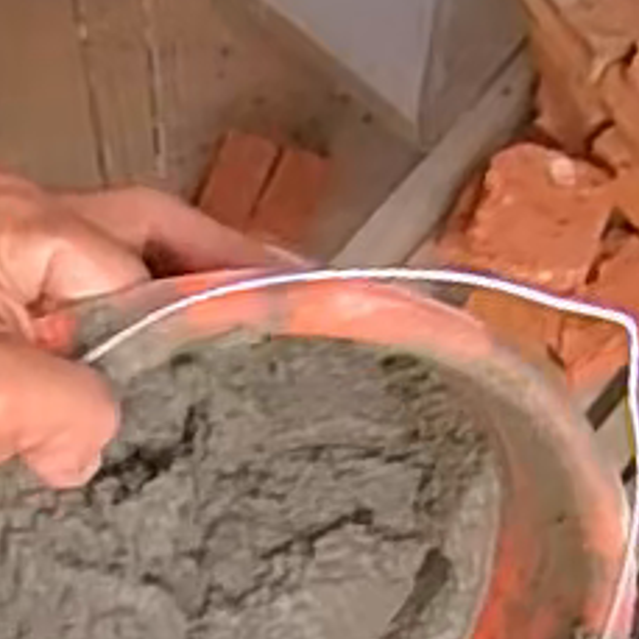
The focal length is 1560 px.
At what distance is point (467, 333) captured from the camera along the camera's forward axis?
407mm

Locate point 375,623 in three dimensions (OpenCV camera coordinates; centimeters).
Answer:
(1.9, 10.3, 52.7)

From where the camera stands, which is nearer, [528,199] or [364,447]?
[364,447]

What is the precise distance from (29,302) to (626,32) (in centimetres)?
99.1

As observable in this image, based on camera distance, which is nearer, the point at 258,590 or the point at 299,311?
the point at 299,311

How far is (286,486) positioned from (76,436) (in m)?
0.165

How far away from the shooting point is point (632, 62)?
1.298 metres

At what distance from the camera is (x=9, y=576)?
48.9 cm

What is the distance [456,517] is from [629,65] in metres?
0.864

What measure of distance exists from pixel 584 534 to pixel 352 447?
116mm

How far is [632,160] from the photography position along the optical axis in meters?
1.353

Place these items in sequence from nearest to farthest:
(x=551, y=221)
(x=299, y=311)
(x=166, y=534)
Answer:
1. (x=299, y=311)
2. (x=166, y=534)
3. (x=551, y=221)

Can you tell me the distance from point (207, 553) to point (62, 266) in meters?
0.161

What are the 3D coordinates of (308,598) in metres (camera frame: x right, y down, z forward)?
(-0.004, 0.092, 0.513)

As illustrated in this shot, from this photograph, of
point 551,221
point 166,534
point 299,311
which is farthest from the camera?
point 551,221

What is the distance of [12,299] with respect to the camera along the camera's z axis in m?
0.379

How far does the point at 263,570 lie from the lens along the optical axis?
1.690 ft

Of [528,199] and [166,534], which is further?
[528,199]

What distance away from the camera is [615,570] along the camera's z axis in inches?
16.97

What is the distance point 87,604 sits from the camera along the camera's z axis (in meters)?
0.486

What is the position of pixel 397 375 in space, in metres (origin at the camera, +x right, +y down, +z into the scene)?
(0.027, 0.019, 0.533)

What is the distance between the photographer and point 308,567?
0.517 m
